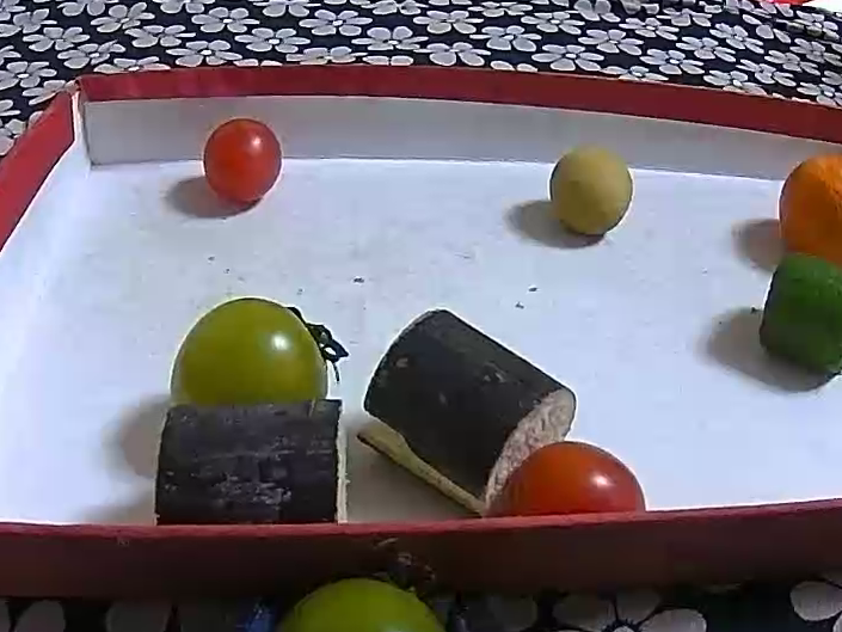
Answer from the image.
Question: If the image were rotated by four quarter turns, would the red tomato at (238, 155) sit on the left or right?
Answer: left

Question: Would pulling the red tomato at (238, 155) to the left bring it closer to the centre of the photo?
Answer: no

